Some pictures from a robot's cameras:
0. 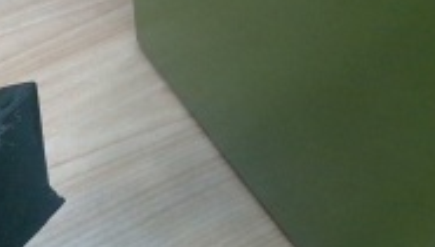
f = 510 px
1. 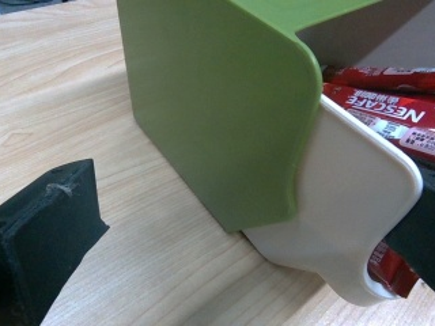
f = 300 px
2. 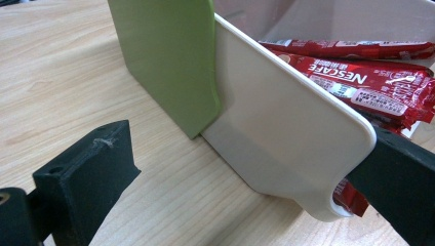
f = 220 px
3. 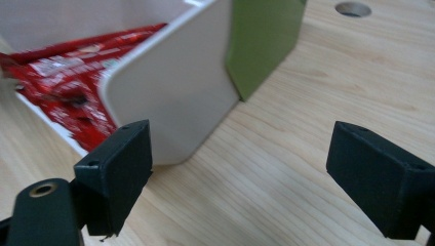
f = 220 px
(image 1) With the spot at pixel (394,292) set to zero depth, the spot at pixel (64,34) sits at 195 millimeters.
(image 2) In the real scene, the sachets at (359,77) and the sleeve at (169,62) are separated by 124 millimeters, point to point.
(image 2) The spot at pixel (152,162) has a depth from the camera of 182 millimeters.
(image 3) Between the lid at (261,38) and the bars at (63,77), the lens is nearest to the bars.
